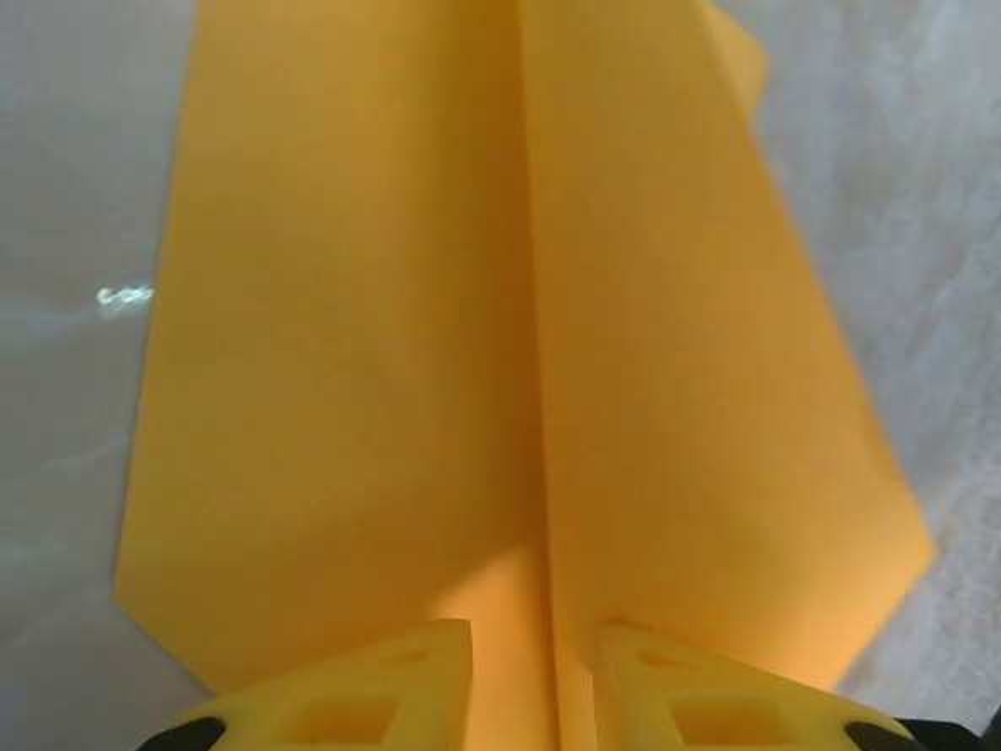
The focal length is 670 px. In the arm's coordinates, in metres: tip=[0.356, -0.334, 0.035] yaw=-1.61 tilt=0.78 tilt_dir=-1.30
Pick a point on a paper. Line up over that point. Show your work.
Paper: pixel (500, 363)
Going straight down, the gripper lands at: (473, 614)
Offset right in the image: about 0.007 m
Offset up in the image: about 0.039 m
Image right, in the arm's axes = (cos(yaw), sin(yaw)) = (cos(-1.61), sin(-1.61)) = (-0.039, -0.999)
Image up, in the arm's axes = (-sin(yaw), cos(yaw)) = (0.999, -0.039)
Move = offset right * image right + offset up * image up = 0.007 * (-0.039, -0.999) + 0.039 * (0.999, -0.039) = (0.039, -0.009) m
Target = tip + move = (0.356, -0.334) + (0.039, -0.009) = (0.395, -0.343) m
Distance to move = sqrt(0.039^2 + (-0.009)^2) = 0.040 m
Already lined up (within 0.02 m)? 0.040 >= 0.02, so no
